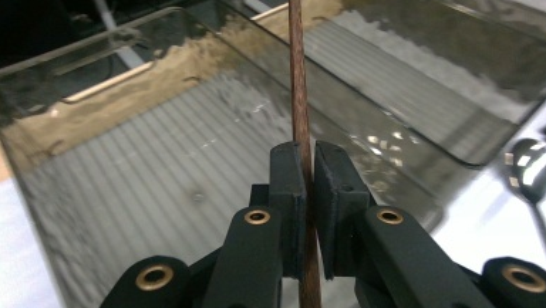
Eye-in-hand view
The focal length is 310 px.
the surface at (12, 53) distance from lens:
1187 millimeters
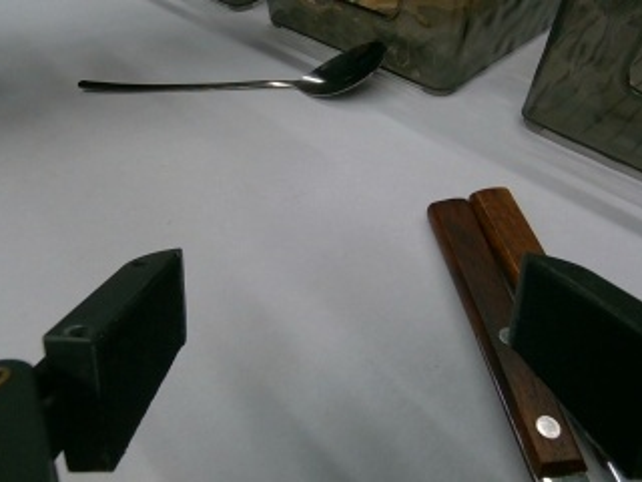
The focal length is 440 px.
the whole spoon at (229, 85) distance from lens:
250 millimeters
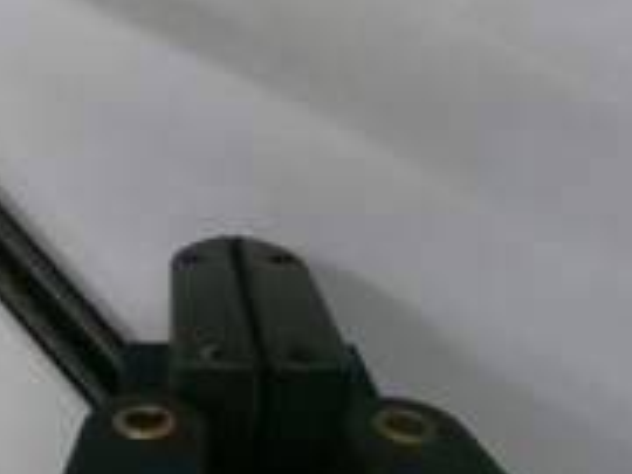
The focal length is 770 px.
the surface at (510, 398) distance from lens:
113 millimeters
